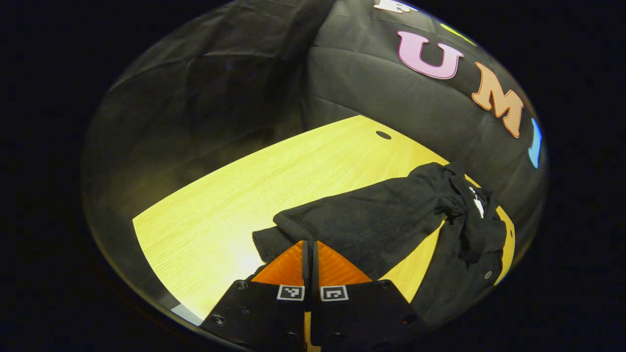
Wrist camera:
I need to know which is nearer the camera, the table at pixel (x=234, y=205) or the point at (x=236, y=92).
the table at pixel (x=234, y=205)

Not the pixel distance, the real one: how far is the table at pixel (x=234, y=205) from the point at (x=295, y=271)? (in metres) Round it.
0.11 m

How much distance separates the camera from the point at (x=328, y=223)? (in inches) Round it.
6 in

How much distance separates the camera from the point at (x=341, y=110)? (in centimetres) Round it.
65 cm

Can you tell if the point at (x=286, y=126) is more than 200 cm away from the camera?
no

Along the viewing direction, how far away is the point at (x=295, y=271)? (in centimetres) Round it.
8 cm

